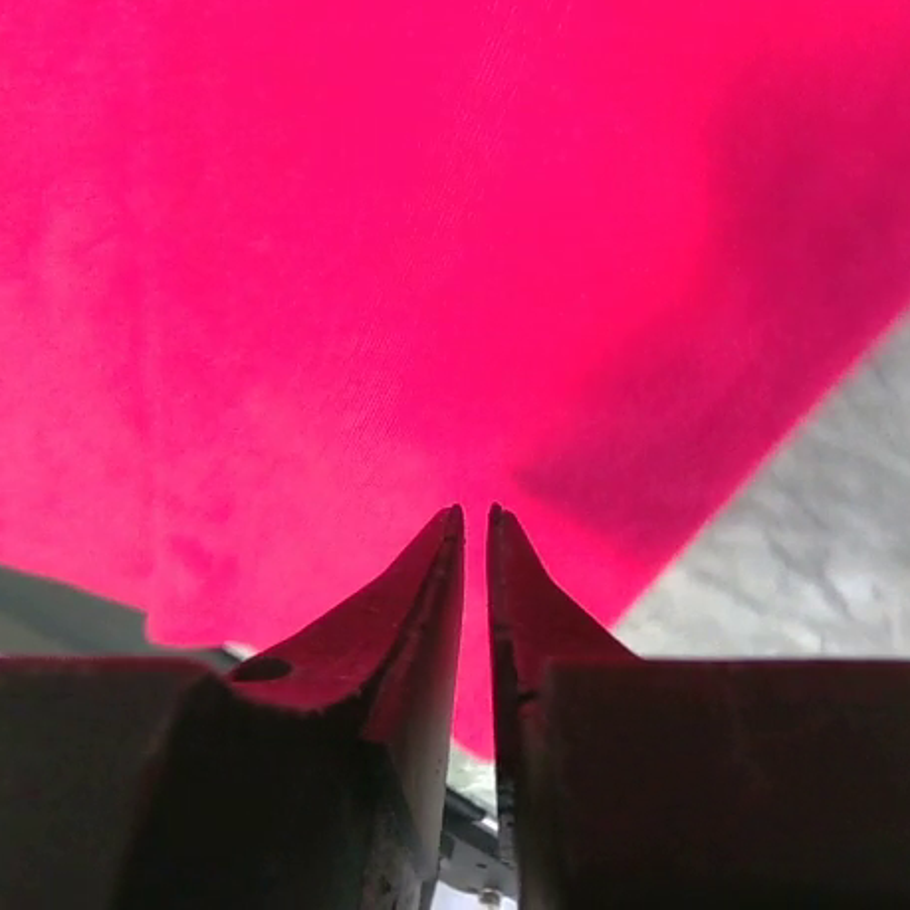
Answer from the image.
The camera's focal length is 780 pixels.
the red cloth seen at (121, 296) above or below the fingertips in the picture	above
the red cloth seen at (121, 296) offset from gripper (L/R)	left: 6.4 centimeters
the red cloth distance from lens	14.0 centimeters
